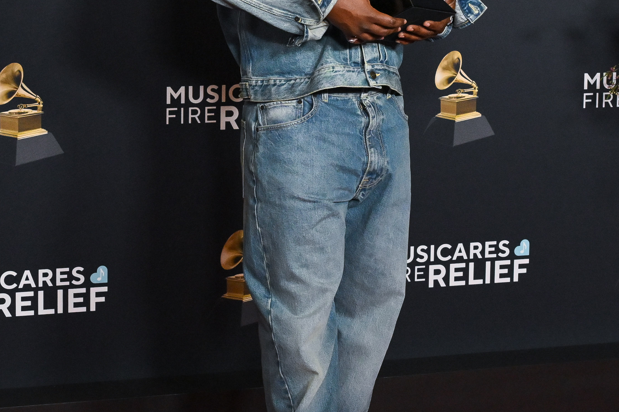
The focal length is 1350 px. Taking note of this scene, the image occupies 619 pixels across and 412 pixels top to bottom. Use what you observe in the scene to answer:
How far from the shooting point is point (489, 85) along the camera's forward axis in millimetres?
3886

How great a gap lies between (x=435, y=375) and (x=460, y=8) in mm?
1236

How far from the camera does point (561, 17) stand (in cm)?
392

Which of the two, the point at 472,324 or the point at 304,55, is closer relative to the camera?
the point at 304,55

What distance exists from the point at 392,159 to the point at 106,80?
1.00 meters

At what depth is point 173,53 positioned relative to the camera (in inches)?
141

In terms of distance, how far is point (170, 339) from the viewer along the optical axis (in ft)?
12.2

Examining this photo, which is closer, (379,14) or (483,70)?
(379,14)

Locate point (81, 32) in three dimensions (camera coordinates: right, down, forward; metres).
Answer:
(-0.59, -0.45, 3.49)

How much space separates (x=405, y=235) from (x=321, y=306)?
275 mm

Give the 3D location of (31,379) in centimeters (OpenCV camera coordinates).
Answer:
(-74, 46, 363)

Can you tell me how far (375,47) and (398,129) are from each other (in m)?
0.19

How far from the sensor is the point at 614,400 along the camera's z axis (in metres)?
3.98

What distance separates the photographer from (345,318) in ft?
9.73

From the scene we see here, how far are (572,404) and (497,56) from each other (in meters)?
1.03

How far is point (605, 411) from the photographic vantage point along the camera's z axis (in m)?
3.98

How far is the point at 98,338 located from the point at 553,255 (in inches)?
53.7

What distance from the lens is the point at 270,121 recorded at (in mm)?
2772

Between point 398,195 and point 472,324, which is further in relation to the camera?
point 472,324

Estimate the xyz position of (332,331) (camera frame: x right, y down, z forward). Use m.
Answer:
(0.05, 0.27, 2.93)

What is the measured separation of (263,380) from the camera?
2996 millimetres
